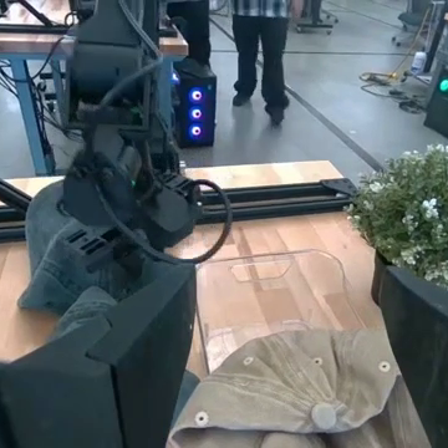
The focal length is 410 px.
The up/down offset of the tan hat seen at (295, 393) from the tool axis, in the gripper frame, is 14.7 centimeters down.
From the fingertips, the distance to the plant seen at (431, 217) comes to 36.0 centimeters.
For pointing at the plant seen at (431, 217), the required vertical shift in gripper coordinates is down.
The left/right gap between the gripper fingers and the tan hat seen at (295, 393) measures 1.9 centimeters right.
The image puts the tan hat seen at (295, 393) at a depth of 27.0 centimeters.
